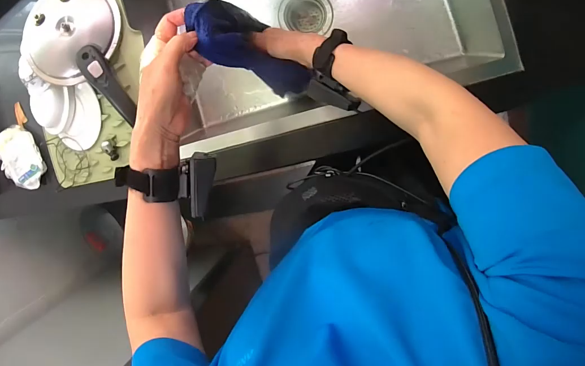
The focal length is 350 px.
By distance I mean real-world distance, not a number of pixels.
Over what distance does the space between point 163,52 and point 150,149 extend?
0.099 metres

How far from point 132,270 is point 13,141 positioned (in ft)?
2.031

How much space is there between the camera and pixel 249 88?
727 mm

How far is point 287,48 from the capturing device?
1.453 feet

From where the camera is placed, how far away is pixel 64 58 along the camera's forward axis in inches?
21.98

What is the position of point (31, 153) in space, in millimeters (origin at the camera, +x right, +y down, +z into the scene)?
(-621, -47, 658)

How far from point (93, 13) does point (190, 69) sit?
32.1cm

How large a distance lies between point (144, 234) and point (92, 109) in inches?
15.21

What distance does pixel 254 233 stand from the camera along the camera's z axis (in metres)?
1.689

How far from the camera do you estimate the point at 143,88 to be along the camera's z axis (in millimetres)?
314

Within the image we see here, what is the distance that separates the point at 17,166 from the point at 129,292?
589 mm

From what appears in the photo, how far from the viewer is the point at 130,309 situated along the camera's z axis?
0.339m

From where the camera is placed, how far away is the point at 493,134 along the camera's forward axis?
0.223 m

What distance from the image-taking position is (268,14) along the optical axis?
2.184ft

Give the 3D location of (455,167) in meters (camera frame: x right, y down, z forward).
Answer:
(0.123, -0.008, 0.243)

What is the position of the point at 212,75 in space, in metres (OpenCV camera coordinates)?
(-0.178, -0.238, 0.735)

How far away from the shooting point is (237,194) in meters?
1.730
